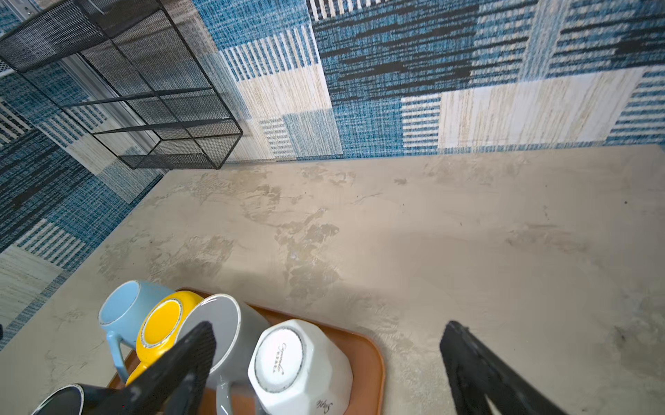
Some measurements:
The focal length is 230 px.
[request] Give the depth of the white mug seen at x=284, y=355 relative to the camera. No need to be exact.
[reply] ~20 cm.
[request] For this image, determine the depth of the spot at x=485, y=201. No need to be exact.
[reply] ~37 cm.
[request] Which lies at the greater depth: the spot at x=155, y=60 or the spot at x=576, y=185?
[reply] The spot at x=155, y=60.
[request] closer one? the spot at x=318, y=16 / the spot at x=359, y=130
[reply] The spot at x=318, y=16.
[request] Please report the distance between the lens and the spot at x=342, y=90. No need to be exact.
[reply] ~47 cm.
